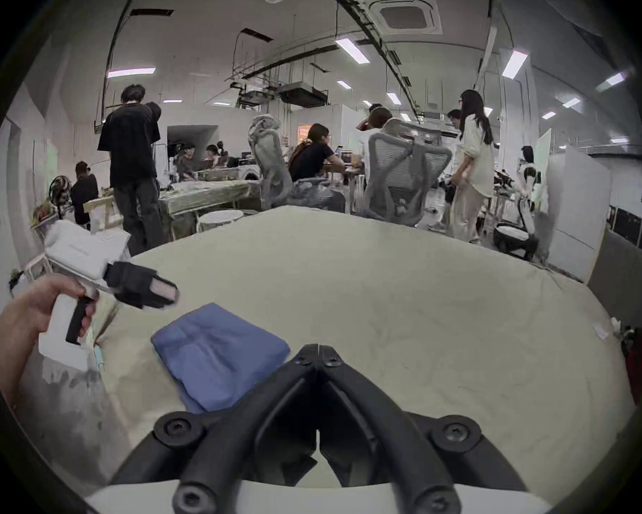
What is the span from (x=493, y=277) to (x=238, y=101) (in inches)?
326.08

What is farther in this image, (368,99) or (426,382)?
(368,99)

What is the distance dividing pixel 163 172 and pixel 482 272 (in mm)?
6306

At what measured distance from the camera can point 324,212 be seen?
1.12m

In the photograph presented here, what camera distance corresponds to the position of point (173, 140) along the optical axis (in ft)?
15.75

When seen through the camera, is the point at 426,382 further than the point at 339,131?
No

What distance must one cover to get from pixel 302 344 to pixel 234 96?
814.2cm

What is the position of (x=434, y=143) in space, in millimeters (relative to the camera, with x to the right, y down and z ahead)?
(575, -580, 812)

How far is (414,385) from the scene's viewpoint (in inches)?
9.26

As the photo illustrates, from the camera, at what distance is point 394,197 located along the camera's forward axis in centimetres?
107.8

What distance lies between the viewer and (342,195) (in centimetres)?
169.4

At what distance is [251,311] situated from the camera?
377 millimetres

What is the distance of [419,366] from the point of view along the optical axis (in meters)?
0.26

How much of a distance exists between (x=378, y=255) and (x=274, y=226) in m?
0.48

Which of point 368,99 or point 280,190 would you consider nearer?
point 280,190

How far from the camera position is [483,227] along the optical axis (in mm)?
2803

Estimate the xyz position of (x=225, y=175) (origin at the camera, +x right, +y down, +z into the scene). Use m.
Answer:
(-1.450, -1.238, 2.672)

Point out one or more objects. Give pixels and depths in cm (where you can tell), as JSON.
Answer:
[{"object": "table", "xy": [405, 299], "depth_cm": 42.9}, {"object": "shirt", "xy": [217, 355]}]
